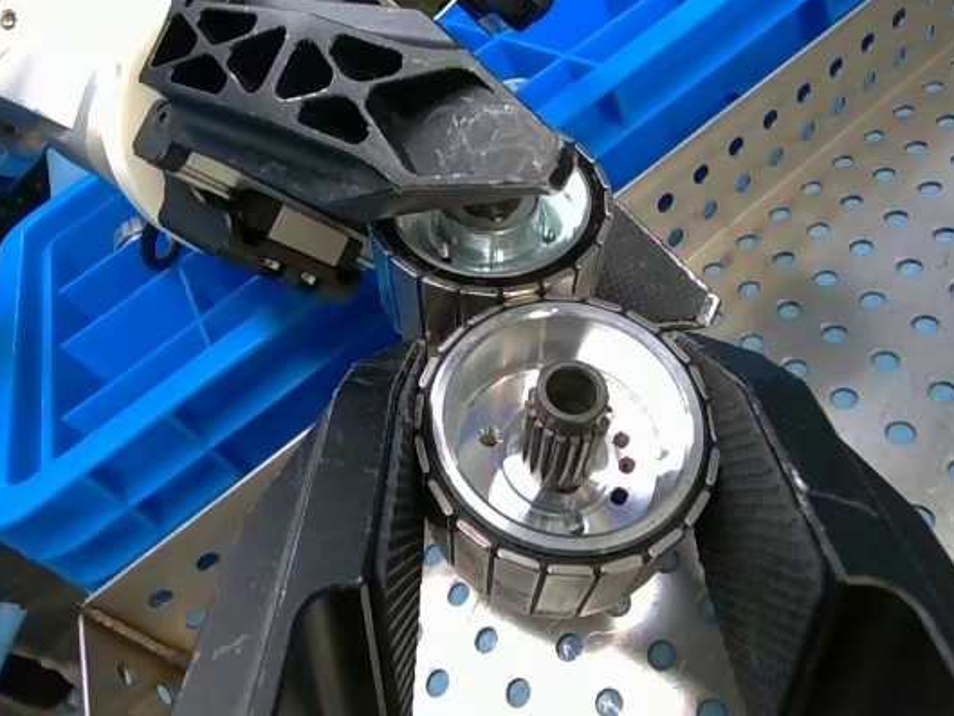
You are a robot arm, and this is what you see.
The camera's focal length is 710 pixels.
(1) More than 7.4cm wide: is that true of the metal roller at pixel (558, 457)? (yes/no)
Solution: no
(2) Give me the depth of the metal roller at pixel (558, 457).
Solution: 79mm
